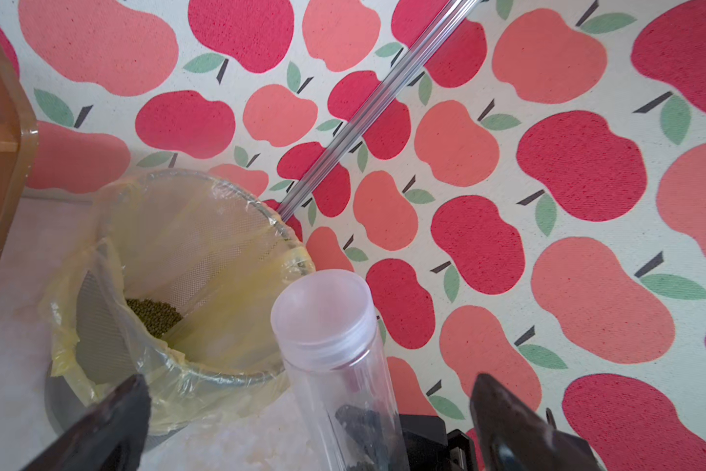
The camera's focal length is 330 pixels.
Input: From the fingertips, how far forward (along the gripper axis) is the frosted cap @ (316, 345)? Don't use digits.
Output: four centimetres
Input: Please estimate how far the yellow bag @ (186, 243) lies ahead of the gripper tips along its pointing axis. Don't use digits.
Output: thirty-one centimetres
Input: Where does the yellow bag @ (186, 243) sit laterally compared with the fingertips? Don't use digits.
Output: left by seventeen centimetres
